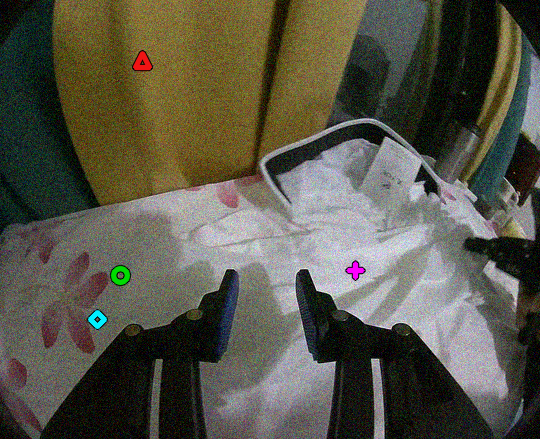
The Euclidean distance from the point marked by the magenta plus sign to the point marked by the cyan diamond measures two hundred forty-nine millimetres.
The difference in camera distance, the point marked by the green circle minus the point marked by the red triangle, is forty-nine millimetres.
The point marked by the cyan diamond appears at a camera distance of one hundred twenty-eight millimetres.
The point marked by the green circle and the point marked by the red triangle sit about one hundred ninety-nine millimetres from each other.
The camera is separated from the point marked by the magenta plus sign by one hundred ninety millimetres.
